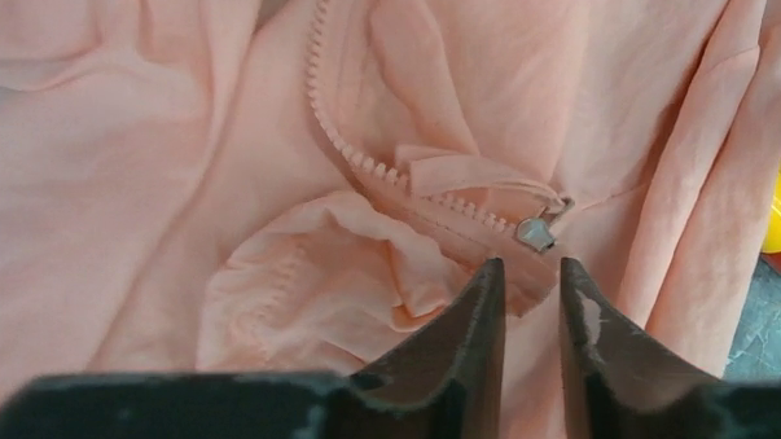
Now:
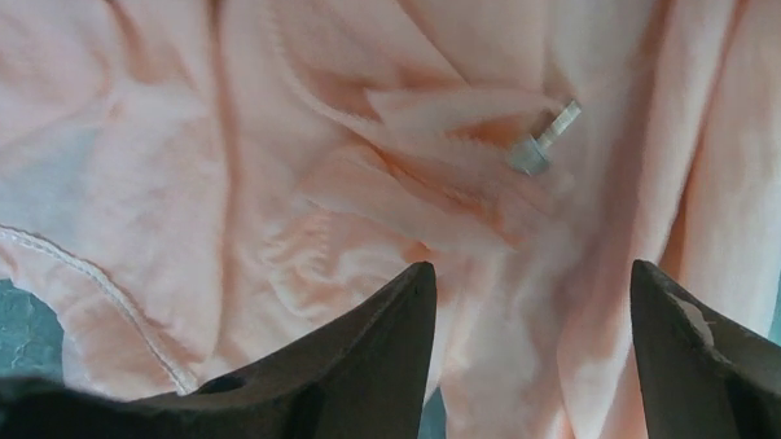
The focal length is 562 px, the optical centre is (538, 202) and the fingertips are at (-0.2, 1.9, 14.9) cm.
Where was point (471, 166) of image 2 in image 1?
[478, 234]
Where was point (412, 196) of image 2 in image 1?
[416, 249]
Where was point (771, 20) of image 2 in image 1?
[743, 172]
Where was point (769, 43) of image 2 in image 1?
[741, 189]
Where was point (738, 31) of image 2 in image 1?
[714, 177]
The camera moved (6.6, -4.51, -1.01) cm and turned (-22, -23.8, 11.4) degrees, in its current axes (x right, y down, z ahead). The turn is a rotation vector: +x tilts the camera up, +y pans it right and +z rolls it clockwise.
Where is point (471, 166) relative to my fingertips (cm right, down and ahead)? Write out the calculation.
Same point in image 1: (478, 234)
Lens distortion: small
With the camera's turn undone = (478, 234) rotated by (22, 23.8, -11.4) degrees = (707, -7)
Parallax in x = 707 - 471 = 236 px
Pixels from centre = 707 - 538 = 169 px
Depth = (focal length * move right - pixels from centre * move ahead) / parallax = (562 * 6.6 - 169 * (-1.01)) / 236 = (3709.2 - (-170.69)) / 236 = 3879.89 / 236 = 16.4 cm
Right of the camera = (x - centre x) * depth / focal length = (471 - 538) * 16.4 / 562 = -2.0 cm
Down from the camera = (y - centre y) * depth / focal length = (166 - 202) * 16.4 / 562 = -1.1 cm
From the fingertips = (right, down, depth) - fingertips = (-2.0, -1.1, 16.4) - (-0.2, 1.9, 14.9) = (-1.8, -3.0, 1.5) cm
Would closing now pinch that exact spot? no
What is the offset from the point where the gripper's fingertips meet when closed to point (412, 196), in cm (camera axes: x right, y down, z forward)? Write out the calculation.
Same point in image 1: (416, 249)
Lens distortion: small
With the camera's turn undone = (416, 249) rotated by (22, 23.8, -11.4) degrees = (644, 26)
Parallax in x = 644 - 412 = 232 px
Pixels from centre = 644 - 538 = 106 px
Depth = (focal length * move right - pixels from centre * move ahead) / parallax = (562 * 6.6 - 106 * (-1.01)) / 232 = (3709.2 - (-107.06)) / 232 = 3816.26 / 232 = 16.4 cm
Right of the camera = (x - centre x) * depth / focal length = (412 - 538) * 16.4 / 562 = -3.7 cm
Down from the camera = (y - centre y) * depth / focal length = (196 - 202) * 16.4 / 562 = -0.2 cm
From the fingertips = (right, down, depth) - fingertips = (-3.7, -0.2, 16.4) - (-0.2, 1.9, 14.9) = (-3.5, -2.1, 1.5) cm
Would closing now pinch that exact spot? no
